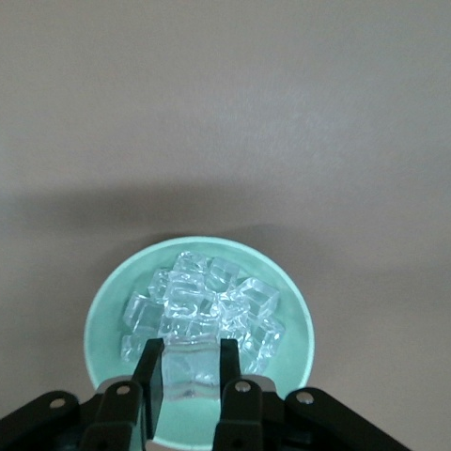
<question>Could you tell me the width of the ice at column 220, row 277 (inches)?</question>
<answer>0.7 inches</answer>
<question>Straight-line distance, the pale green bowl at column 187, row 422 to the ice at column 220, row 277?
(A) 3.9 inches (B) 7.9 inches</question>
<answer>A</answer>
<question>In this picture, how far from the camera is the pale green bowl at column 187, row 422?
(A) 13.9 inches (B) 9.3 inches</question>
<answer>B</answer>
